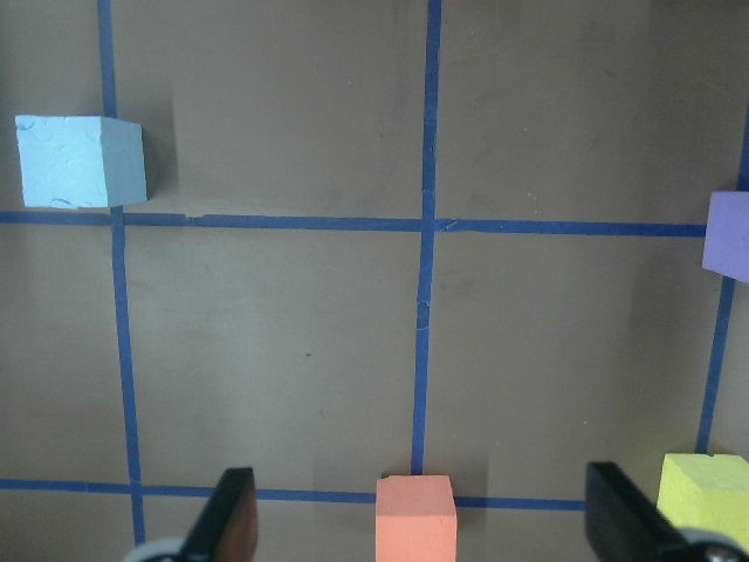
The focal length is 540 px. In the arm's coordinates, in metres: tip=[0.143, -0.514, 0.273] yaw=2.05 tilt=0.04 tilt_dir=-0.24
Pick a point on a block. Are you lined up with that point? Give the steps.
Block: at (78, 160)
Spot straight below the gripper: (404, 309)
Error right in the picture: about -0.216 m
Error up in the picture: about 0.116 m
Picture right, in the arm's axes = (cos(yaw), sin(yaw)) = (cos(2.05), sin(2.05)) = (-0.461, 0.887)
Picture up, in the arm's axes = (-sin(yaw), cos(yaw)) = (-0.887, -0.461)
Move = error right * picture right + error up * picture up = -0.216 * (-0.461, 0.887) + 0.116 * (-0.887, -0.461) = (-0.003, -0.245) m
Target = tip + move = (0.143, -0.514) + (-0.003, -0.245) = (0.140, -0.759) m
Distance to move = sqrt((-0.003)^2 + (-0.245)^2) = 0.245 m
Lined up (within 0.02 m)? 0.245 >= 0.02, so no
